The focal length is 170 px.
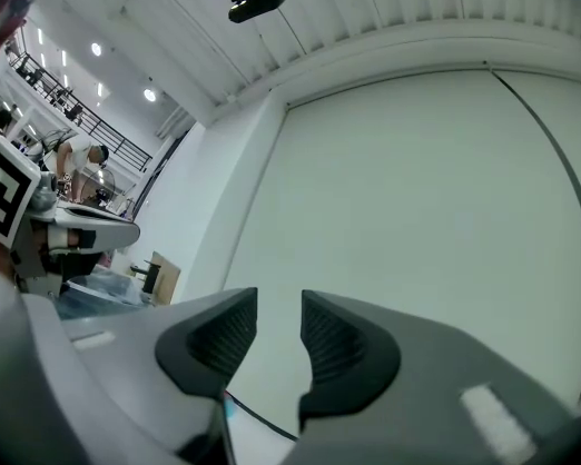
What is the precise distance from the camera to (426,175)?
1.833ft

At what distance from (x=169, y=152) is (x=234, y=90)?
17.698 feet

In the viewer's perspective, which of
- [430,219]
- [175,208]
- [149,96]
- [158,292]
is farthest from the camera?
[149,96]

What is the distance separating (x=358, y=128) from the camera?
82.2 cm

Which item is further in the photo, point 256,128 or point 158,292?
point 256,128

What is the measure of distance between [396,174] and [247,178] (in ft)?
2.726

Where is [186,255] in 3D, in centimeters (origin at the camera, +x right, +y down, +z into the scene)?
(-55.1, 13.4, 81.0)

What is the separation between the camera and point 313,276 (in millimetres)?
664

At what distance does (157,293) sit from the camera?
809 millimetres

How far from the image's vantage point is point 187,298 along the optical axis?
729mm

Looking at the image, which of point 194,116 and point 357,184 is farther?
point 194,116

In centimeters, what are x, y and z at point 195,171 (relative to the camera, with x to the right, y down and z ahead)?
(-84.6, -52.5, 129.5)

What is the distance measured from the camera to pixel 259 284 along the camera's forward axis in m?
0.773

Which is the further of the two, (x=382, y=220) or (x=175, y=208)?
(x=175, y=208)

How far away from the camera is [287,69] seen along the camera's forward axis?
1093mm

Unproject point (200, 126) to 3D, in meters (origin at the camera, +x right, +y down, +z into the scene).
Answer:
(-1.504, -1.761, 2.253)

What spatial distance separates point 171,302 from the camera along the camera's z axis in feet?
2.363

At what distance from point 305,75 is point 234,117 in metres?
0.845

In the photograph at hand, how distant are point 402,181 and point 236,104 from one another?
184.8 centimetres

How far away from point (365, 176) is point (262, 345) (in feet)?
2.826

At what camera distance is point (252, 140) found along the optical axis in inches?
40.05

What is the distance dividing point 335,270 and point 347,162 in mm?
524

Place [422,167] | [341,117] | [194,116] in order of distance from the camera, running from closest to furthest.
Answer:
[422,167]
[341,117]
[194,116]
